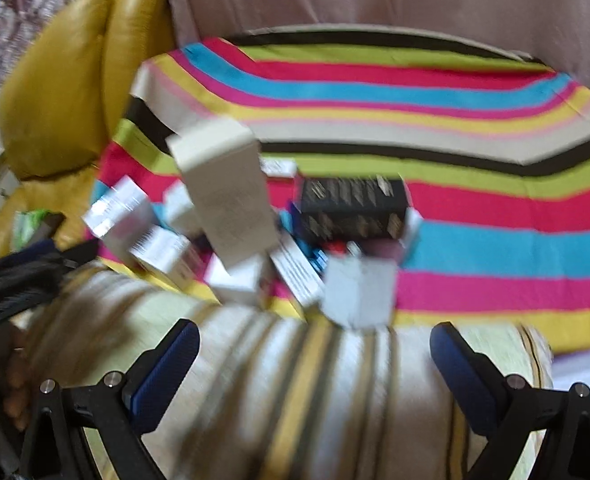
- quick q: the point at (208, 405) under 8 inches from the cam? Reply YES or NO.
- YES
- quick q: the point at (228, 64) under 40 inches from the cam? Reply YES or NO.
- YES
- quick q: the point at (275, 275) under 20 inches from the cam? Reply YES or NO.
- YES
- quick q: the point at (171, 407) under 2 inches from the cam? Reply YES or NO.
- NO
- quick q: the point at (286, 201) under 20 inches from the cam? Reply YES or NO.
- YES
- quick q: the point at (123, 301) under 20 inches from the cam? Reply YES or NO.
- YES
